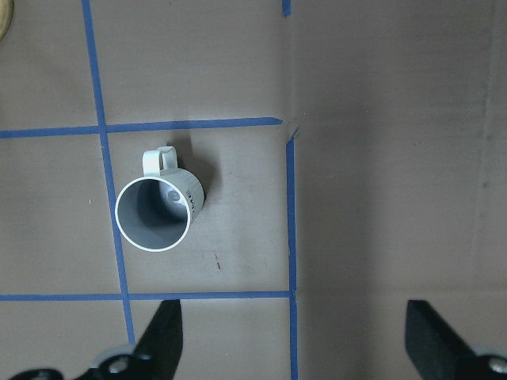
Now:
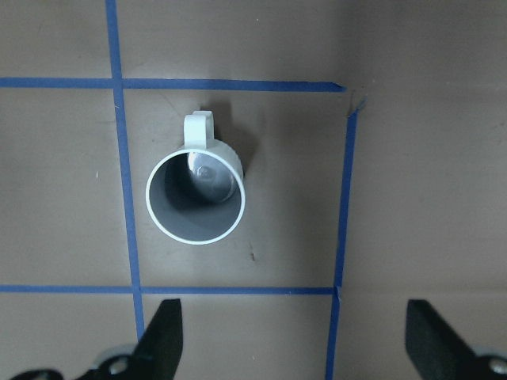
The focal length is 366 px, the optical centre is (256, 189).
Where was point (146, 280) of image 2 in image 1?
[132, 288]
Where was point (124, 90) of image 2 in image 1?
[108, 134]
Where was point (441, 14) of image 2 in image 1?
[353, 58]
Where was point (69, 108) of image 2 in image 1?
[67, 150]
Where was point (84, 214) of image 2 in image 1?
[81, 234]
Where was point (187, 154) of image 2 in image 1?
[159, 181]
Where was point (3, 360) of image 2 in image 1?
[20, 360]
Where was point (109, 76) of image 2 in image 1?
[96, 124]
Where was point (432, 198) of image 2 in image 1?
[367, 209]
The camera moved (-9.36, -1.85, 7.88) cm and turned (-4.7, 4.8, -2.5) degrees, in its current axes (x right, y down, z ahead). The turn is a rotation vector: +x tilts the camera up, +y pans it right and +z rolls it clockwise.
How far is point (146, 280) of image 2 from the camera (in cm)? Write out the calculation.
In image 1: (132, 288)
Lens distortion: small
Without the rotation = (132, 288) rotated by (4.7, -4.8, 2.5) degrees = (96, 253)
Parallax in x = 96 − 146 = -50 px
Pixels from centre = 96 − 256 = -160 px
Depth = (focal length × move right − pixels from centre × move ahead) ÷ parallax = (366 × (-9.36) − (-160) × 7.88) ÷ (-50) = (-3425.76 − (-1260.8)) ÷ (-50) = -2164.96 ÷ (-50) = 43.3 cm
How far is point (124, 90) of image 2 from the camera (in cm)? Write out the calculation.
In image 1: (108, 134)
Lens distortion: small
Without the rotation = (108, 134) rotated by (4.7, -4.8, 2.5) degrees = (71, 93)
Parallax in x = 71 − 124 = -53 px
Pixels from centre = 71 − 256 = -185 px
Depth = (focal length × move right − pixels from centre × move ahead) ÷ parallax = (366 × (-9.36) − (-185) × 7.88) ÷ (-53) = (-3425.76 − (-1457.8)) ÷ (-53) = -1967.96 ÷ (-53) = 37.1 cm
